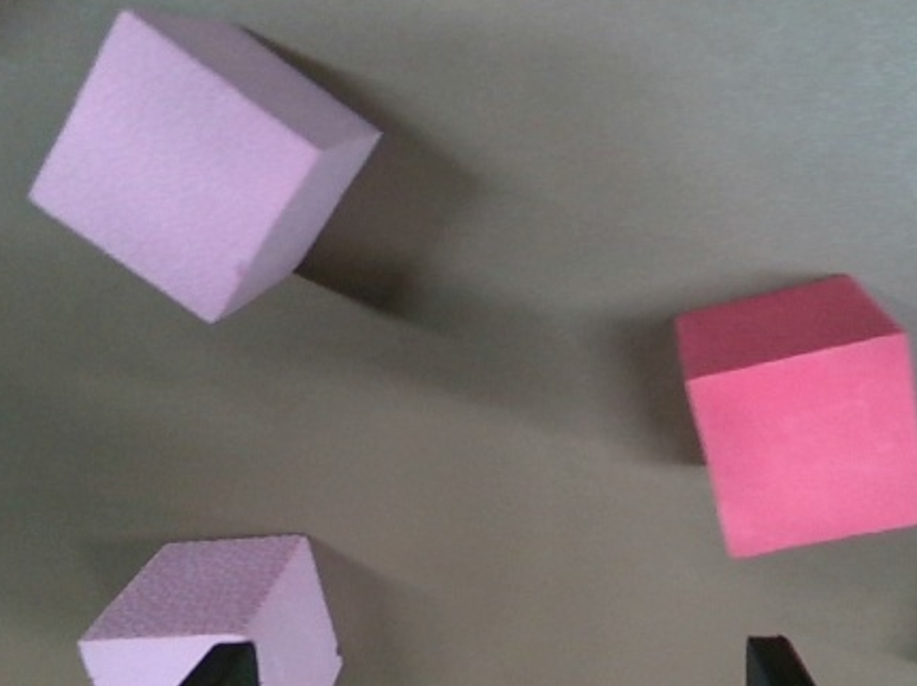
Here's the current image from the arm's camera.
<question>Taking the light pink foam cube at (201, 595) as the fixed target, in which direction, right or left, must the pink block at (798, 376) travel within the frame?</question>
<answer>left</answer>
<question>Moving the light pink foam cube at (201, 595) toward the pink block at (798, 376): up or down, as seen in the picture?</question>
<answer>up</answer>
